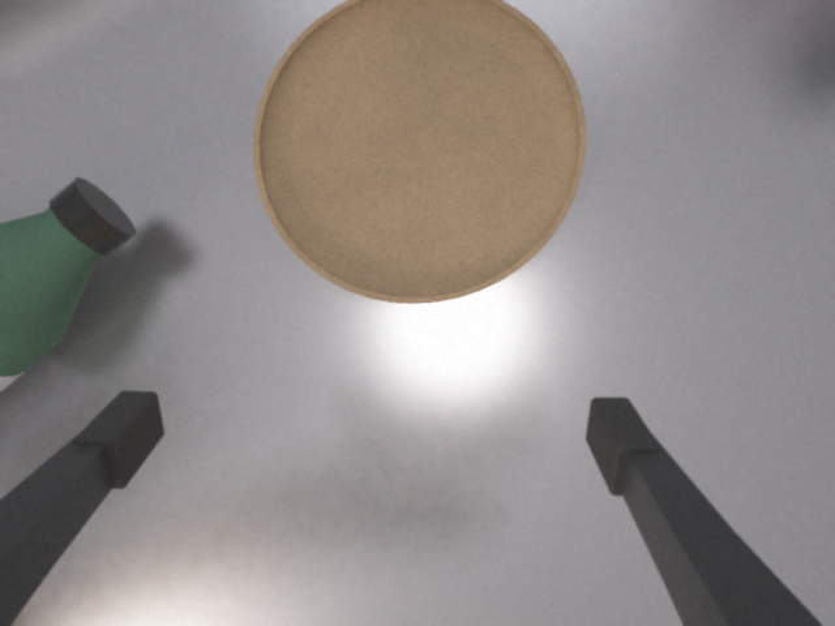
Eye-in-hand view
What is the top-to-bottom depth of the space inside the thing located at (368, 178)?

0.009 m.

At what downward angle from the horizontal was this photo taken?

83 degrees.

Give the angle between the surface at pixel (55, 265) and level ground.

54 degrees.

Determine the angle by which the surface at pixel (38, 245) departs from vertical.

62 degrees.

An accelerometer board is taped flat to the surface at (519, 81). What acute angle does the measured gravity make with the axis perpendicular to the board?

0 degrees.

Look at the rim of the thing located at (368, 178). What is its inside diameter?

0.137 m.

